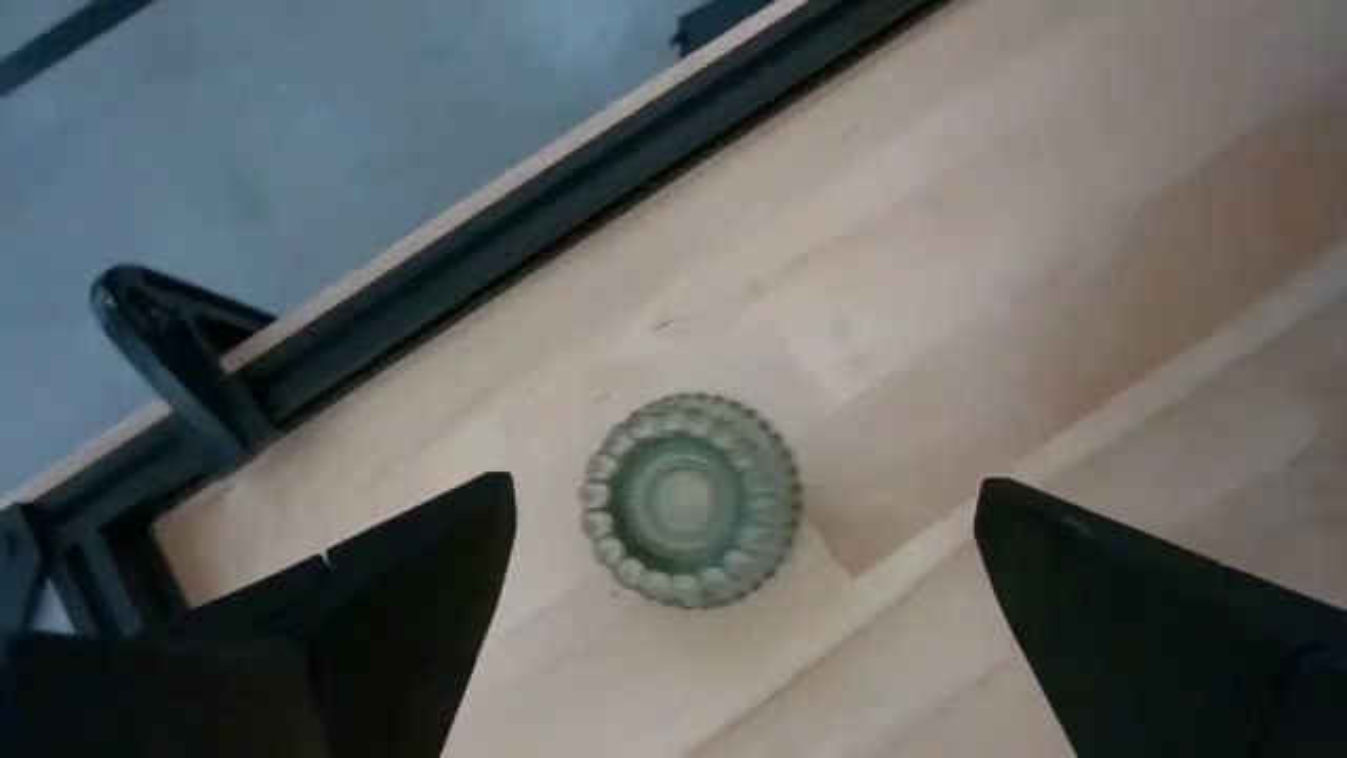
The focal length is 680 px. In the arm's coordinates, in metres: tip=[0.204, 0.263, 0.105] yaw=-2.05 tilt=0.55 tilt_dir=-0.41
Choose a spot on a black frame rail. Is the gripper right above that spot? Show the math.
Black frame rail: at (99, 508)
Where the gripper would land: (729, 516)
Offset right in the picture ≈ -0.201 m
Offset up in the picture ≈ 0.003 m
Picture right, in the arm's axes = (cos(yaw), sin(yaw)) = (cos(-2.05), sin(-2.05)) = (-0.461, -0.887)
Picture up, in the arm's axes = (-sin(yaw), cos(yaw)) = (0.887, -0.461)
Move = offset right · picture right + offset up · picture up = -0.201 · (-0.461, -0.887) + 0.003 · (0.887, -0.461) = (0.095, 0.177) m
Goal = tip + move = (0.204, 0.263) + (0.095, 0.177) = (0.299, 0.440) m
Length of the move = √(0.095² + 0.177²) = 0.201 m
Lined up (within 0.02 m)? 0.201 ≥ 0.02, so no
